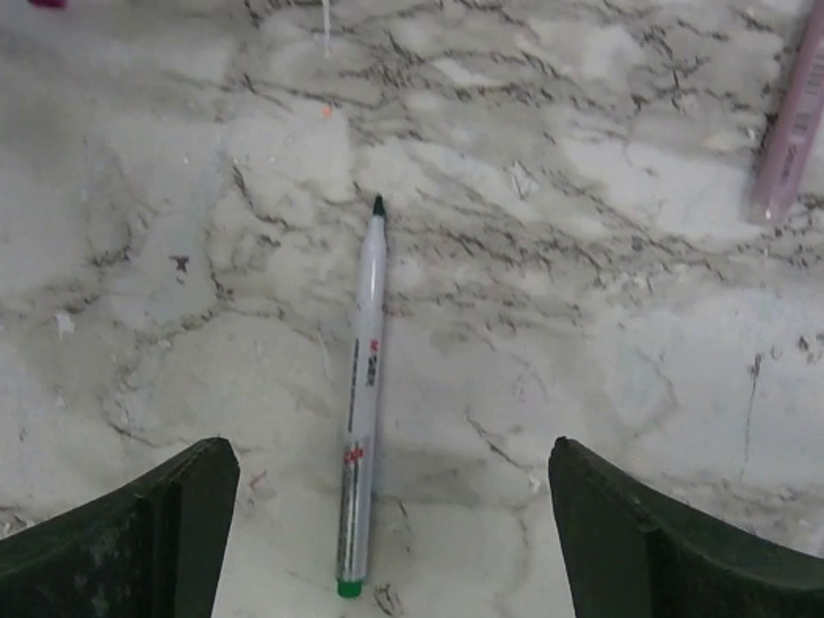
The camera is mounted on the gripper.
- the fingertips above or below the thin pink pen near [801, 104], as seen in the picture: below
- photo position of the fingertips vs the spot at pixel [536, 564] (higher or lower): higher
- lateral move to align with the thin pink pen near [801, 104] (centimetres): right 12.1
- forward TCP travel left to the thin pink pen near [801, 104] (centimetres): 9.5
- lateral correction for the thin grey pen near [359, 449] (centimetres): left 1.2
